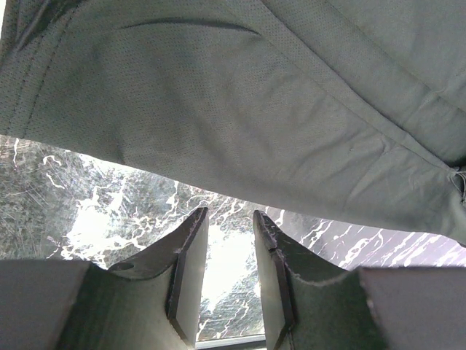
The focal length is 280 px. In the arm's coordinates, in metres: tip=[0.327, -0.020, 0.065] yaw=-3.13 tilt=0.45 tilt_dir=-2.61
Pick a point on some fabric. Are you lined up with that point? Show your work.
Fabric: at (316, 107)
Spot straight below the gripper: (200, 162)
Offset right in the image: about 0.085 m
Offset up in the image: about 0.026 m
Image right, in the arm's axes = (cos(yaw), sin(yaw)) = (cos(-3.13), sin(-3.13)) = (-1.000, -0.012)
Image up, in the arm's axes = (-sin(yaw), cos(yaw)) = (0.012, -1.000)
Move = offset right * image right + offset up * image up = 0.085 * (-1.000, -0.012) + 0.026 * (0.012, -1.000) = (-0.085, -0.027) m
Goal = tip + move = (0.327, -0.020) + (-0.085, -0.027) = (0.242, -0.047) m
Length of the move = sqrt((-0.085)^2 + (-0.027)^2) = 0.089 m
Lined up (within 0.02 m)? 0.089 >= 0.02, so no
